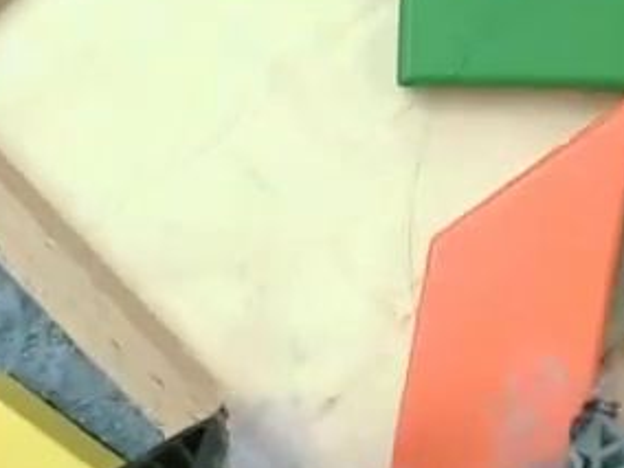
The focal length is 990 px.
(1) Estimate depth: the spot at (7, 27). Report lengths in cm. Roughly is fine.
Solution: 14 cm
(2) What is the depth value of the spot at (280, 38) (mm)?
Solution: 139 mm
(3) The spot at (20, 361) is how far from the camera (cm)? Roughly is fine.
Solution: 16 cm
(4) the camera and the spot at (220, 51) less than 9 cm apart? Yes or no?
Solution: No
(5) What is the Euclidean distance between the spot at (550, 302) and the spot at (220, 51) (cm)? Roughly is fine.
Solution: 6 cm
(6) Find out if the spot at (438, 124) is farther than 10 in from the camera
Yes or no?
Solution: No
